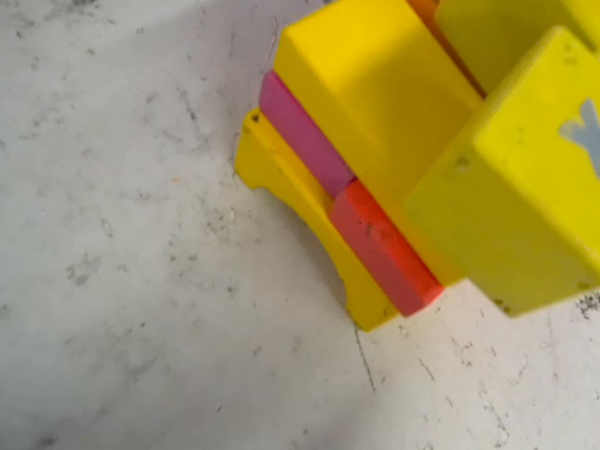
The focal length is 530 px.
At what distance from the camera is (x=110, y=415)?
0.13 metres

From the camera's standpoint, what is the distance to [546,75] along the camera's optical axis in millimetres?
74

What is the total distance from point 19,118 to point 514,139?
12.7 cm

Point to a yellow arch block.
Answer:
(296, 206)

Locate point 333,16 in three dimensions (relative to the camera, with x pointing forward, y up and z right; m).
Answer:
(0.107, 0.039, 0.007)

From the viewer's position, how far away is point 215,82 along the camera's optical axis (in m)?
0.16

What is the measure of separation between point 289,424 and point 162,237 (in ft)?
0.18

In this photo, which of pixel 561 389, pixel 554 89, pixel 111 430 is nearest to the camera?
pixel 554 89

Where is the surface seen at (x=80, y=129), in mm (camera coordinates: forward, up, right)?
(153, 23, -54)

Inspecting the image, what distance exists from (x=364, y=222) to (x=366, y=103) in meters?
0.02

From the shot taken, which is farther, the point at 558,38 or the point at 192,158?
the point at 192,158

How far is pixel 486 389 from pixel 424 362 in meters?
0.02

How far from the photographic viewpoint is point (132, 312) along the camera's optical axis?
14.1 centimetres

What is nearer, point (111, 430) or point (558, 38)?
point (558, 38)

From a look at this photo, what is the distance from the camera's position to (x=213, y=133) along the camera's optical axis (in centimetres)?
15.9

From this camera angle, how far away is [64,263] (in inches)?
5.61

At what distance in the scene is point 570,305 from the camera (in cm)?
16.3

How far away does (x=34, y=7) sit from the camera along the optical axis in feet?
0.53
